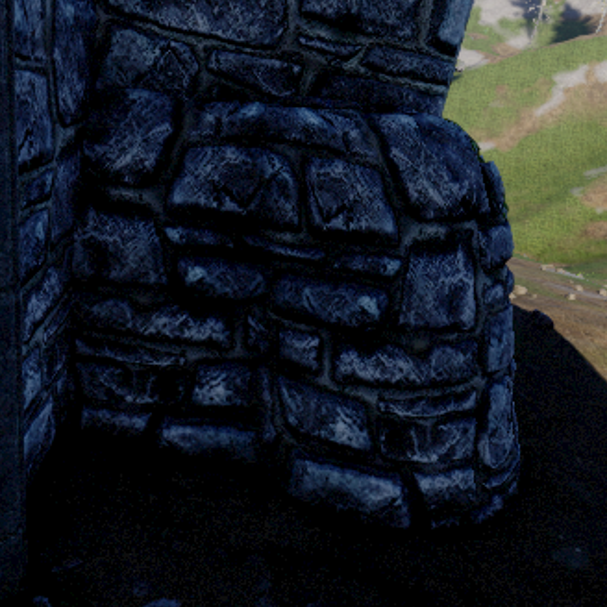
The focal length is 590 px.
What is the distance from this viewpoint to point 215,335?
4.50m

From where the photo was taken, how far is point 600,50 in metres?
73.7

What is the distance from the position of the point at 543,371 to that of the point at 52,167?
257 inches

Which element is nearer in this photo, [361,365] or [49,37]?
[49,37]

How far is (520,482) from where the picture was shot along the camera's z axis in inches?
206

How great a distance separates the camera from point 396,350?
4.19 meters

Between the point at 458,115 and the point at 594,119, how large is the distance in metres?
14.4

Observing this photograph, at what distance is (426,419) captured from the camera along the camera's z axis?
4285mm

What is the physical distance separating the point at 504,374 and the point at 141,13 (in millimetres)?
3780

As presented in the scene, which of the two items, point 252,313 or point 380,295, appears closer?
point 380,295

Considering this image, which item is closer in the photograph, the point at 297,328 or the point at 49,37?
the point at 49,37

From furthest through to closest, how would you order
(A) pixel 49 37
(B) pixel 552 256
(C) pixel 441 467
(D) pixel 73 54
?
(B) pixel 552 256
(C) pixel 441 467
(D) pixel 73 54
(A) pixel 49 37

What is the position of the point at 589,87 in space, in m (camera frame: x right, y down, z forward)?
(31.16, -22.96, 71.20)

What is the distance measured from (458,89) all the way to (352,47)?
72755 mm

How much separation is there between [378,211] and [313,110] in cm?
94

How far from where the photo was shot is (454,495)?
4393 mm

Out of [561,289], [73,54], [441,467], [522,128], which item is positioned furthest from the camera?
[522,128]

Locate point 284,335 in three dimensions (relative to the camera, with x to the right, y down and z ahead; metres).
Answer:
(-0.15, 0.26, 4.33)

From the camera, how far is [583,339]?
377 inches

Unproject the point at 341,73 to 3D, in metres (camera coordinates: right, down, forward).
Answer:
(0.26, -1.65, 4.66)

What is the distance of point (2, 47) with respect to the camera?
7.26 feet

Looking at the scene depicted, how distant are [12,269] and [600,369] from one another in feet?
26.4

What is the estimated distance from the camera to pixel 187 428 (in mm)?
4593
